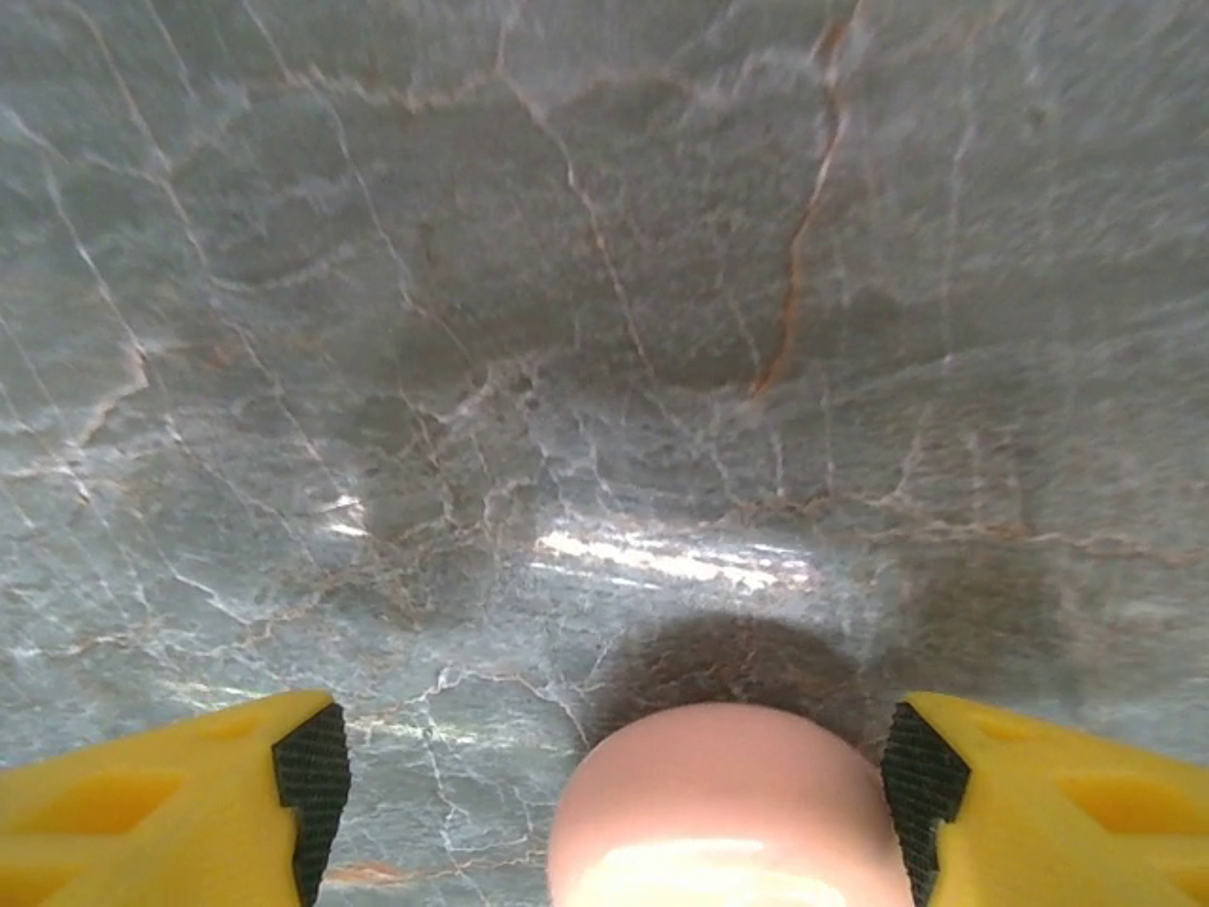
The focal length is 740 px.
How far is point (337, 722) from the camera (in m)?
0.091
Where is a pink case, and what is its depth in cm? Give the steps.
Position in the image: (728, 813)
Edges: (560, 804), (886, 804)
Size in pixels = 886 - 560 = 326 px
True size ≈ 4.1 cm
Distance from the camera = focal length * true size / size in pixels = 740 * 4.1 / 326 = 9.3 cm
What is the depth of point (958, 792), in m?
0.074
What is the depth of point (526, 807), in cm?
11.7
